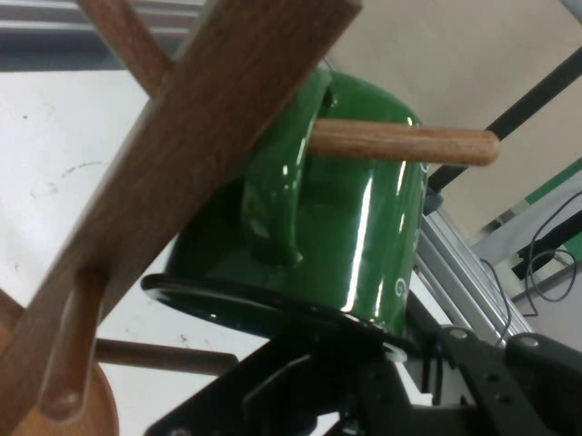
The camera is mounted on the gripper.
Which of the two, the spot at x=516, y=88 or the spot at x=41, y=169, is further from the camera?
the spot at x=516, y=88
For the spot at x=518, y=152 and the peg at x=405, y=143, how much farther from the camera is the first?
63.8 cm
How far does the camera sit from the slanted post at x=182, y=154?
12.5 cm
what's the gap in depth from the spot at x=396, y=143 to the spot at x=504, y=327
64.7 cm
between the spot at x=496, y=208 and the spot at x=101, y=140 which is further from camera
the spot at x=496, y=208
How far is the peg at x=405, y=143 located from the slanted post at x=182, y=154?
5.0 cm
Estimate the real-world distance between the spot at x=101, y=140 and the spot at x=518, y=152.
55.2 cm
